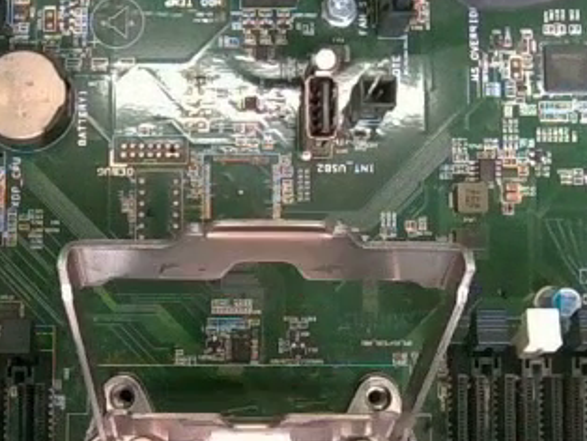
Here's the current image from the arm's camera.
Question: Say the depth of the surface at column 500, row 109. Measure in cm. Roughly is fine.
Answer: 18 centimetres

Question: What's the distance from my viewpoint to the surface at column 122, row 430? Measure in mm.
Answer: 152 millimetres

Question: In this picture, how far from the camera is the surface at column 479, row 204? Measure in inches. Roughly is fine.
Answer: 7 inches

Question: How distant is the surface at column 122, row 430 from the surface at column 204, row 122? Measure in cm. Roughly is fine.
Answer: 7 centimetres

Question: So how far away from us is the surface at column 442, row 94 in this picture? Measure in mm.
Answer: 175 millimetres

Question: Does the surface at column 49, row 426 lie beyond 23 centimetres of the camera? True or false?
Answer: False

